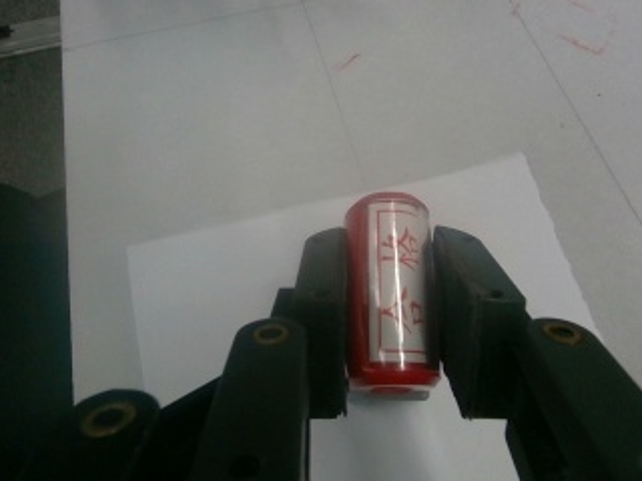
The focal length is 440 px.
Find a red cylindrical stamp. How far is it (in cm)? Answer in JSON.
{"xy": [394, 357], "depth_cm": 8.3}
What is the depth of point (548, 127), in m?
0.17
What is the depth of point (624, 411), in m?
0.05
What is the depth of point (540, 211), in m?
0.16
